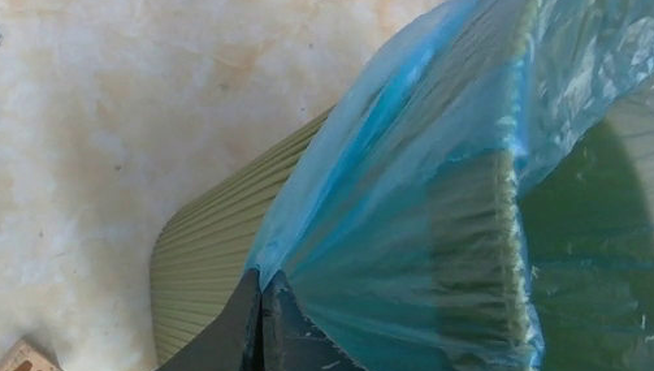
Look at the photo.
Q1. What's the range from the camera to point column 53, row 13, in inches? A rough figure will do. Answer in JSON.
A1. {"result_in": 14}

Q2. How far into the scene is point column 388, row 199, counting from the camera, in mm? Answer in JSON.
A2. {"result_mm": 134}

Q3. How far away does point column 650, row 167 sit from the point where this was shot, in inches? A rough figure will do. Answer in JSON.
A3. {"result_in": 9}

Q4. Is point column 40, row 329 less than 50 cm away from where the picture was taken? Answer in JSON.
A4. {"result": true}

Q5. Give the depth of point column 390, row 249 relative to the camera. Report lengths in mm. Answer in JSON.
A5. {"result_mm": 132}

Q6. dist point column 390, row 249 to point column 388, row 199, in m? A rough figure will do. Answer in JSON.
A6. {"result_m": 0.01}

